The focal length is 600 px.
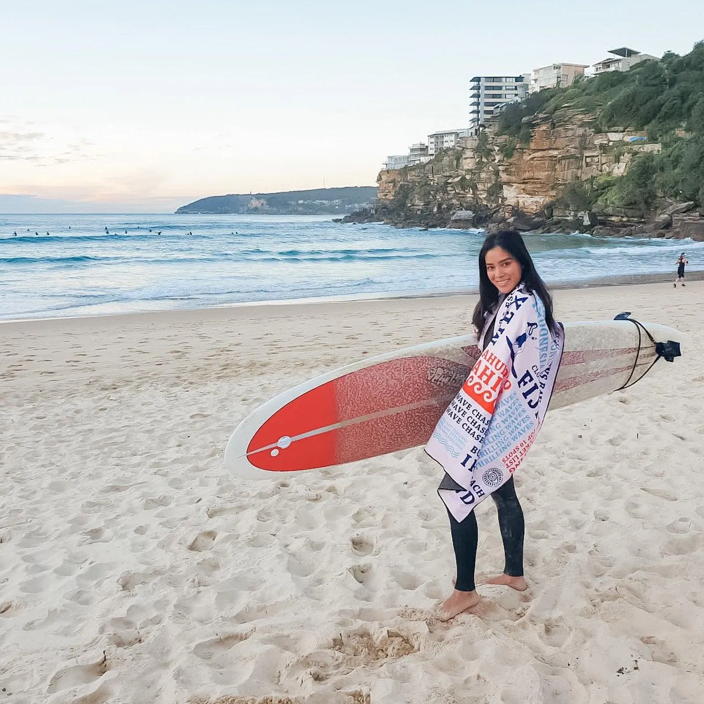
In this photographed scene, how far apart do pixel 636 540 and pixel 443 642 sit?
122 cm

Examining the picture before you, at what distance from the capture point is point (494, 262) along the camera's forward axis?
83.8 inches

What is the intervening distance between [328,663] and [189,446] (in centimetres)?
257

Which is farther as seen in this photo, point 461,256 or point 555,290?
point 461,256

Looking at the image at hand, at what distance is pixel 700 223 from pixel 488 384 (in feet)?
120

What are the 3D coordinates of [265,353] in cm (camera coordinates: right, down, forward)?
(-115, 2, 803)

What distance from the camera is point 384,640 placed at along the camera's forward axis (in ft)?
7.30

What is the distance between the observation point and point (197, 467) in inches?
158

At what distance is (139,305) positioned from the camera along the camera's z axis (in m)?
14.7

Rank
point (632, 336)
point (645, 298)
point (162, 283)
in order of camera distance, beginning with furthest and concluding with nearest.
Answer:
point (162, 283)
point (645, 298)
point (632, 336)

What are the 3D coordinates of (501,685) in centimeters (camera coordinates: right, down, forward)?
(48, 108, 195)

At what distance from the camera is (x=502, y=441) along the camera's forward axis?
2.06 m

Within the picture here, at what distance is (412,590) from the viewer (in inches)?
102

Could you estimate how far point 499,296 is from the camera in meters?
2.25

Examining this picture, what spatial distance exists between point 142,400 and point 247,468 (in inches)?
139

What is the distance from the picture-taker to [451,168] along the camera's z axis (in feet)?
198

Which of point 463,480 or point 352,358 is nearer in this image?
point 463,480

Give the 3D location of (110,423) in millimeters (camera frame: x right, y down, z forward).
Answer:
(-2019, 598, 5075)

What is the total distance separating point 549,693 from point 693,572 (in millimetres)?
1064

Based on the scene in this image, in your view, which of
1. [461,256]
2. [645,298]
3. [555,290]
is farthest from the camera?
[461,256]

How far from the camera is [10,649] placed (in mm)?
2259

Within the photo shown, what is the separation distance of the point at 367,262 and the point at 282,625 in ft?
82.7

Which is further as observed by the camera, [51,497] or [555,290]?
[555,290]
